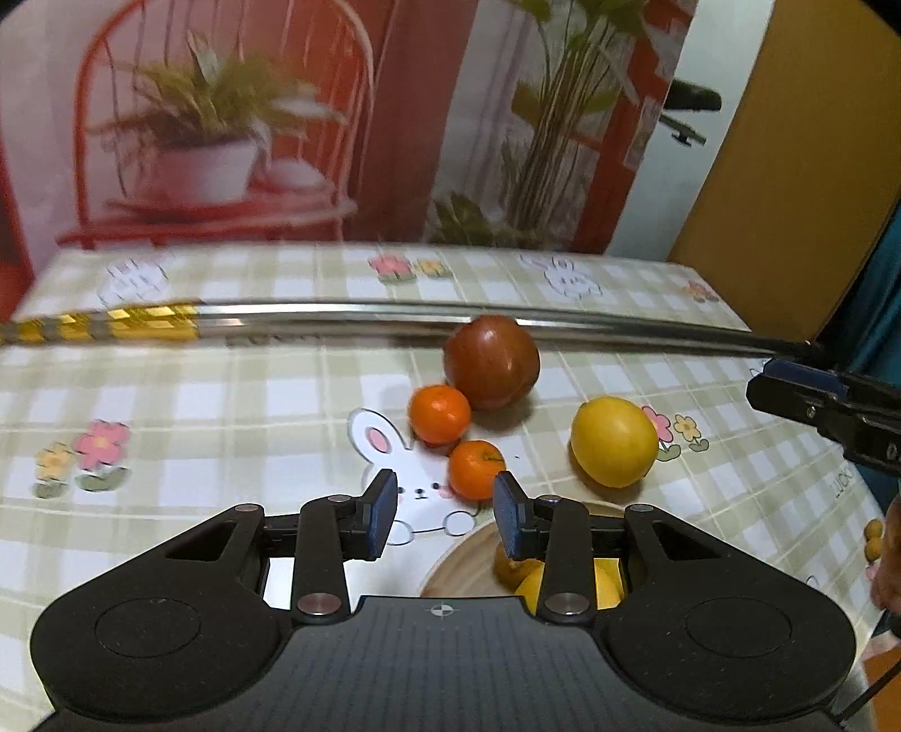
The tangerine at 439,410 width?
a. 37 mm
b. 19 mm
a
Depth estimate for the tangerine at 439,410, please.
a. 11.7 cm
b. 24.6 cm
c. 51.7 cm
b
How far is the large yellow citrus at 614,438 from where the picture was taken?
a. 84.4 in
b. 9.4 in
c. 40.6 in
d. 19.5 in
b
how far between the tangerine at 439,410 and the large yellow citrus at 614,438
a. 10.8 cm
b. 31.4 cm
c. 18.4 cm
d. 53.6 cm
a
